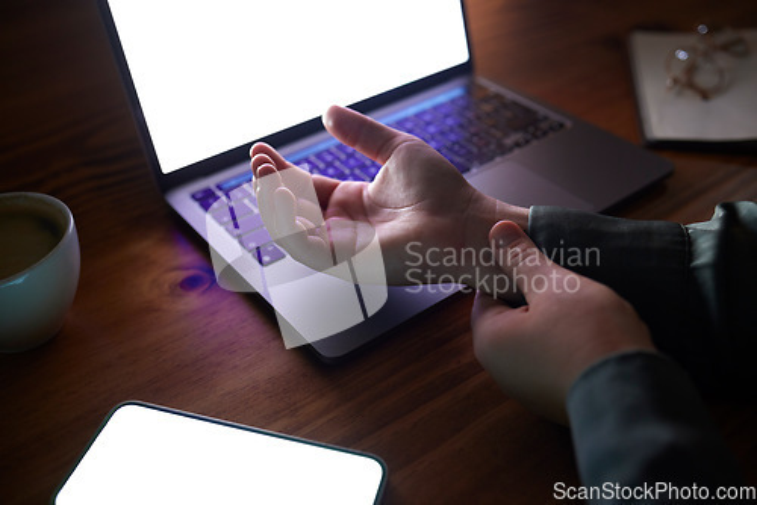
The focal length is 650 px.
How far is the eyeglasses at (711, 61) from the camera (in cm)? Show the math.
Endpoints: (722, 28), (678, 93)
True size ~ 8.8 cm
Size in pixels = sqrt((722 - 678)**2 + (93 - 28)**2) = 78 px
Depth = focal length * true size / size in pixels = 650 * 8.8 / 78 = 73.3 cm
